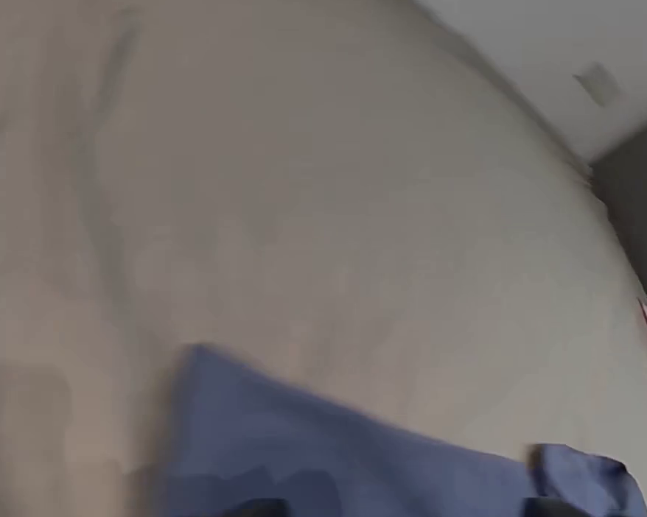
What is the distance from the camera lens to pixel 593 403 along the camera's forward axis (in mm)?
401

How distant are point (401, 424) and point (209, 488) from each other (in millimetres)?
124

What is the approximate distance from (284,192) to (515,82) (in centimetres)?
131.0

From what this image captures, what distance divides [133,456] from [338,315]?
0.468 ft

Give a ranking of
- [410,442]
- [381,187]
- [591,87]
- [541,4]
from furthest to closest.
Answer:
1. [591,87]
2. [541,4]
3. [381,187]
4. [410,442]

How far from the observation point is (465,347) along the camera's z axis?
0.307m

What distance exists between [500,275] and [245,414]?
12.94 inches

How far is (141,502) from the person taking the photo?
0.134 meters

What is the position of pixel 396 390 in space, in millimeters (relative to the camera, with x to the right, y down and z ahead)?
(43, 80, 242)

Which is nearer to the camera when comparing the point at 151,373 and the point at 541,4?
the point at 151,373

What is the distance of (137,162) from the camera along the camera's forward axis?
225mm

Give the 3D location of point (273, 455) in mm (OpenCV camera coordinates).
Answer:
(-25, 86, 171)

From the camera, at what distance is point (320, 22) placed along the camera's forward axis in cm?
51.4

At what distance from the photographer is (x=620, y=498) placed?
29.8cm

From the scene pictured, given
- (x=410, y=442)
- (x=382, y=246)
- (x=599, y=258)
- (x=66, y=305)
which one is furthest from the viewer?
(x=599, y=258)

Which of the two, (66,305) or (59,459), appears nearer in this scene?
(59,459)

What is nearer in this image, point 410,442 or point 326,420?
point 326,420

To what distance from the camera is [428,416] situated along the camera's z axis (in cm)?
24.5

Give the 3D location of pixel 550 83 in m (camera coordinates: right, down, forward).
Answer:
(0.742, -0.638, 1.231)

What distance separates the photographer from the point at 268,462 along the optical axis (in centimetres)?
16.9

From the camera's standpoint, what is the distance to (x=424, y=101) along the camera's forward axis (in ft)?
1.868

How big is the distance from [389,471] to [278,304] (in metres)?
0.109

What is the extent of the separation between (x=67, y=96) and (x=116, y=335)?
0.517 feet
